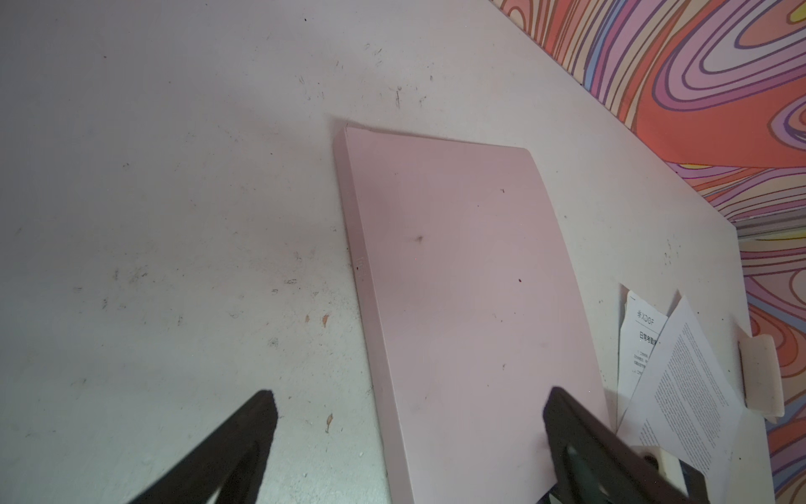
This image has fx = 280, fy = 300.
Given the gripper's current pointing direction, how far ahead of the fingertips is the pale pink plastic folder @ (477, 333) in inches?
4.5 inches.
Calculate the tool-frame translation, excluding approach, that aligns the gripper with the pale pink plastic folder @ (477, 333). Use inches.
Right 2.4 inches, down 2.9 inches.
